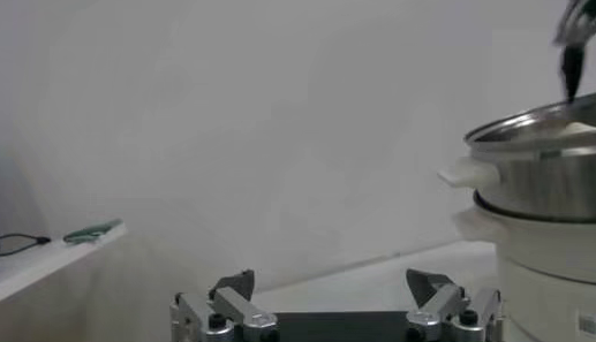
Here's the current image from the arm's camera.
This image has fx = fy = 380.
1. What's the straight distance from the steamer at [585, 180] over to point [175, 190]? In centimetres, please. A rough figure will do.
Approximately 64 cm
2. Distance, point [112, 5] to point [588, 305]? In centimetres, please. A rough figure will do.
Approximately 81 cm
3. Is the steamer at [585, 180] in front of point [175, 190], as seen from the camera?
Yes
4. I'd like the distance from the camera to point [376, 225]. In centimetres, please. A rough figure will do.
Approximately 71 cm
5. Please report the distance between the lens and point [183, 280]. In centimetres, please. A rough figure will do.
Approximately 75 cm
6. Find the depth of point [278, 255]. In centimetres, please. A rough figure will do.
Approximately 73 cm
7. What's the straight distance from point [183, 280] over to point [278, 255]? In centimetres, please. A rough figure will do.
Approximately 20 cm
8. Could you estimate how far point [112, 5] is from the camera? In centimetres, please. A rough figure will do.
Approximately 70 cm
